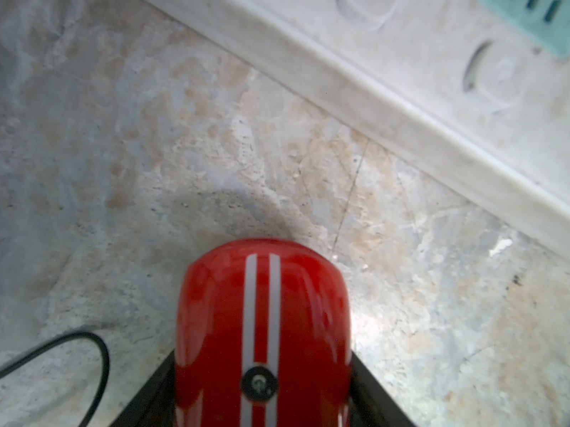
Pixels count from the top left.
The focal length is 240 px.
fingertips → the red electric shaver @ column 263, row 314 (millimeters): 40
